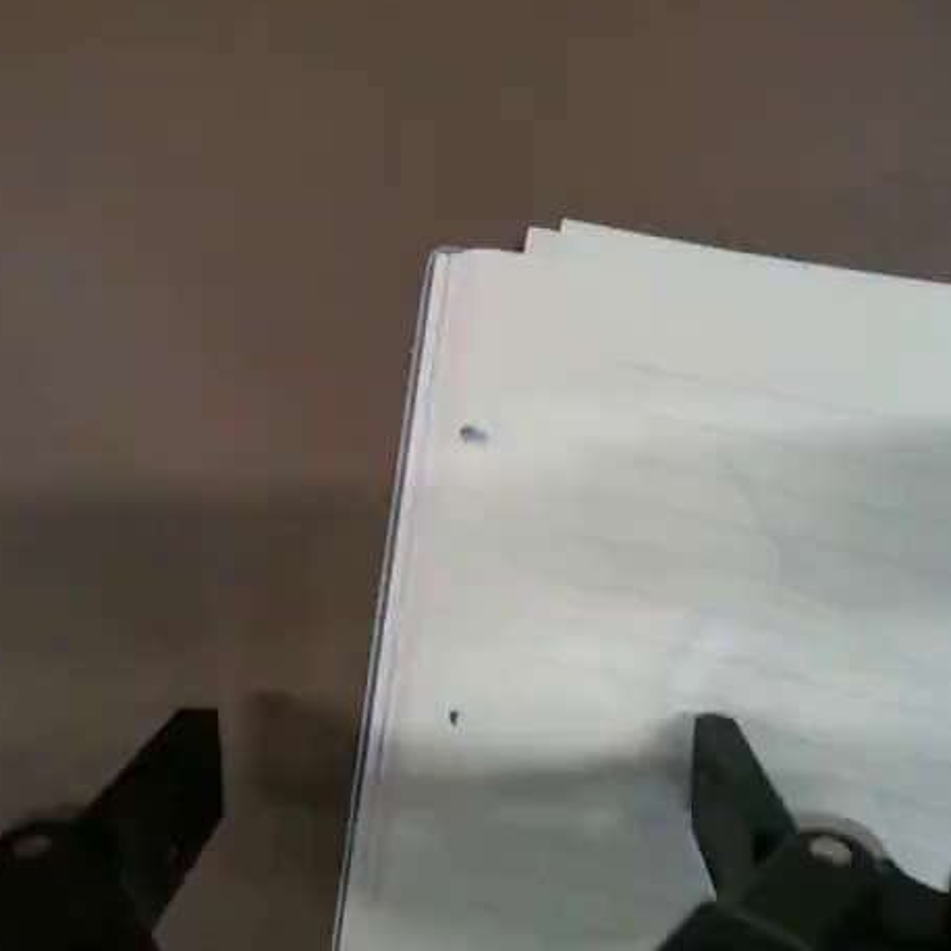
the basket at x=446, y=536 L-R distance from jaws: Not in the image
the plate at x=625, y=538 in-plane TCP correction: Not in this picture
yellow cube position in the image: No yellow cube visible
hand-frame displacement to the page at x=773, y=534: 56 mm to the right, 40 mm up, 8 mm back
